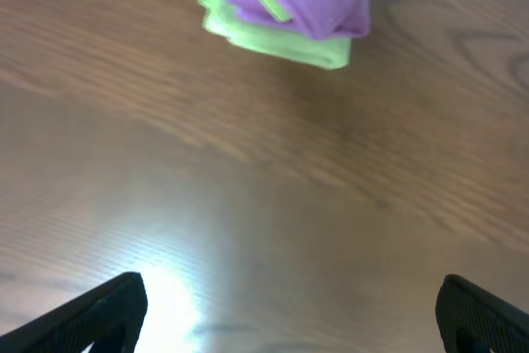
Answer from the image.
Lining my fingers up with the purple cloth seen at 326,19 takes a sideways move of 4 cm right.
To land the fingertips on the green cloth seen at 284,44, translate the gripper 0 cm left, 5 cm up and 31 cm forward.
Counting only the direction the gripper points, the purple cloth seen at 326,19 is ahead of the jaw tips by 27 cm.
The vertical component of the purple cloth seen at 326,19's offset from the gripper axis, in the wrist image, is 7 cm up.
